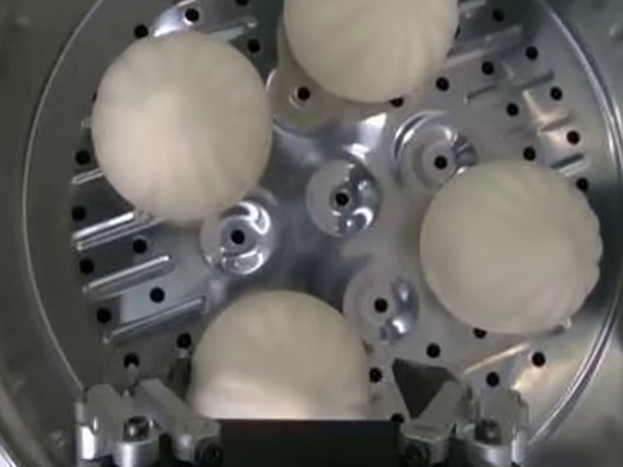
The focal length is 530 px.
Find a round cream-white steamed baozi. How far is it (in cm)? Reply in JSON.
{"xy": [510, 248], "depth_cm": 20.5}
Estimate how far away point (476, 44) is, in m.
0.251
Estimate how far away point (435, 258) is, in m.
0.228
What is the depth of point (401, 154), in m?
0.248
